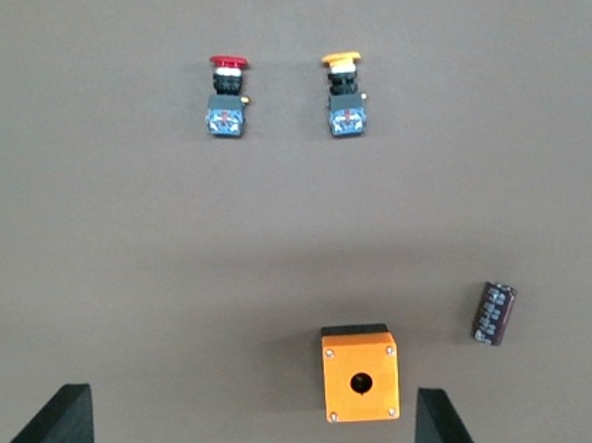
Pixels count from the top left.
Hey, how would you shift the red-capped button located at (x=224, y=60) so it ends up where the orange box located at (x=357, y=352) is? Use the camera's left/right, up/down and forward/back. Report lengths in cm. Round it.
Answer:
right 13 cm, then down 29 cm, then back 1 cm
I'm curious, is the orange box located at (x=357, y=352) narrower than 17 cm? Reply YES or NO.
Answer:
YES
